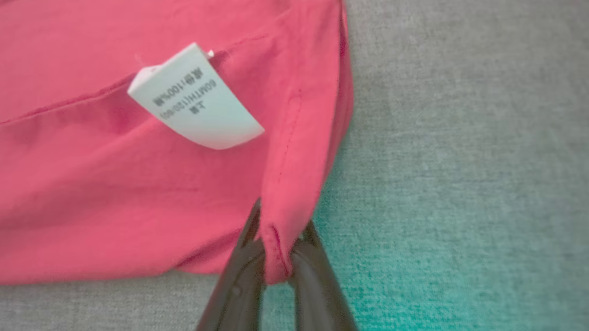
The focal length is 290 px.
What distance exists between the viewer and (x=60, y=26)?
165 mm

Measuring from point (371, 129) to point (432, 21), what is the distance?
5.8 cm

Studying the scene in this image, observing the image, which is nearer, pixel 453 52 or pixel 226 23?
pixel 453 52

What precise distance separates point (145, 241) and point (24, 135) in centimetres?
9.2

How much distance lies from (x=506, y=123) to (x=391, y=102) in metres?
0.04

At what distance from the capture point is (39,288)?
0.348ft

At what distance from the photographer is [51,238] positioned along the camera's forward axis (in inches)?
4.31

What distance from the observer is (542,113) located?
0.347 ft

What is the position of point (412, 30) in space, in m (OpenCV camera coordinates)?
(0.049, -0.057, 0.127)

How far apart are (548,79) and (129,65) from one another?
0.589ft

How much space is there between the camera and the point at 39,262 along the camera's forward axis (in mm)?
106

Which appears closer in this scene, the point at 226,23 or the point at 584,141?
the point at 584,141

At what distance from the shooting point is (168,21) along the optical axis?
5.91 inches

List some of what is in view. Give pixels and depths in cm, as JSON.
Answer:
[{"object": "white label", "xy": [195, 98], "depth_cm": 8.9}]

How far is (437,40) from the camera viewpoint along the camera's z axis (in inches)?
4.86

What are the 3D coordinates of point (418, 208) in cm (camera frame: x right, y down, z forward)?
(4.1, 1.5, 9.9)

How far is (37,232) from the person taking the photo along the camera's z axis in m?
0.11

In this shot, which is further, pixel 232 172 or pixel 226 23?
pixel 226 23
